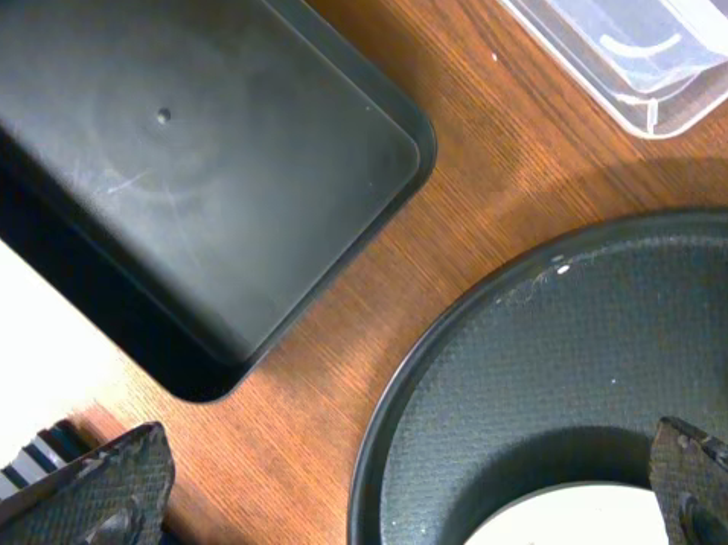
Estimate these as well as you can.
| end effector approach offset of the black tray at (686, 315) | 0.158 metres |
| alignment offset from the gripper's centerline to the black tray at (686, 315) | Right by 0.146 metres, down by 0.066 metres |
